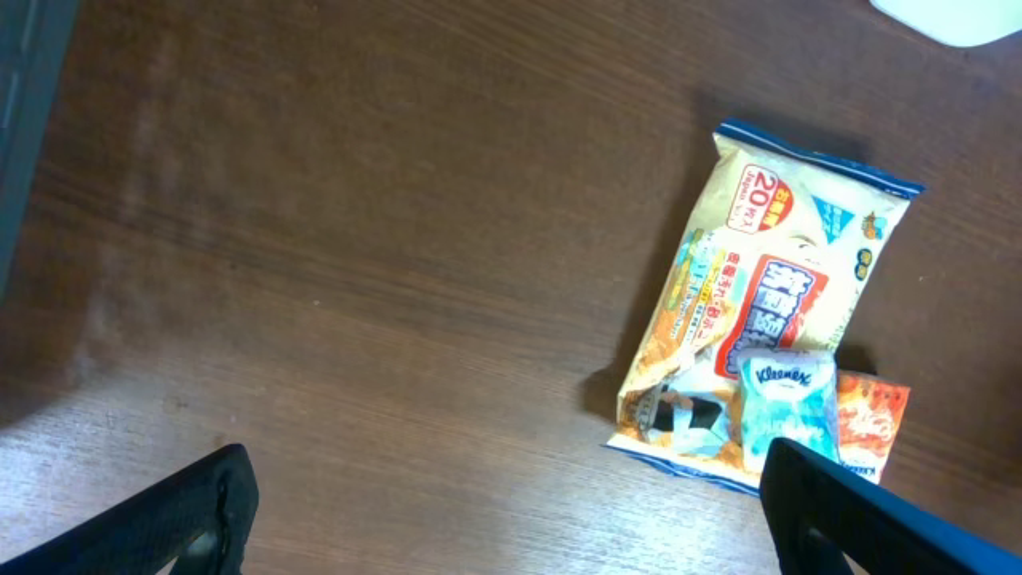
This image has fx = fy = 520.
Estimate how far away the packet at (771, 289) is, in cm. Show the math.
Actual size ≈ 22.0 cm
Edges: (702, 477), (820, 156)
Apparent size = √((820 − 702)² + (477 − 156)²) = 342 px
Distance = focal length × actual size / apparent size = 520 × 22.0 / 342 = 33.5 cm
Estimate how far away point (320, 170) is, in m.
0.30
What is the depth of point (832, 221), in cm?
31.6
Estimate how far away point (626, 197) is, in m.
0.33
